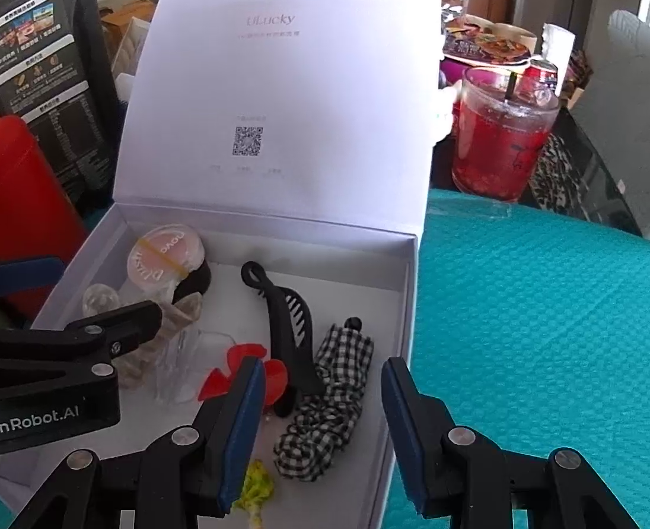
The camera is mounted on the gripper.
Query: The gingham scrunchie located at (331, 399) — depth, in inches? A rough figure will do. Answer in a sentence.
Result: The scene depth at the gingham scrunchie located at (331, 399) is 7 inches.
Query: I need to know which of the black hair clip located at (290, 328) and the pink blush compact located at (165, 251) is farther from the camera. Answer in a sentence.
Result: Measured from the camera, the farther of the black hair clip located at (290, 328) and the pink blush compact located at (165, 251) is the pink blush compact.
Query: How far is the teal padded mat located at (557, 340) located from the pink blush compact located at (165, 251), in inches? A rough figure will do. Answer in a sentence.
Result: Taking depth into account, the teal padded mat located at (557, 340) and the pink blush compact located at (165, 251) are 11 inches apart.
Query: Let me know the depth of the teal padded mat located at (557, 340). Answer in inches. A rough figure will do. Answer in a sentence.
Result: Looking through the camera, the teal padded mat located at (557, 340) is about 8 inches away.
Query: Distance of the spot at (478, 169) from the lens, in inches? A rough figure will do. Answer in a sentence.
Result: The range from the camera to the spot at (478, 169) is 11 inches.
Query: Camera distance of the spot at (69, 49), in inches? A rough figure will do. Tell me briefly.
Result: The depth of the spot at (69, 49) is 9 inches.
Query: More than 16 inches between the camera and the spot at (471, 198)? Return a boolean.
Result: False
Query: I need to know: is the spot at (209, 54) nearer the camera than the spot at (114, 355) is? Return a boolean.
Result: False
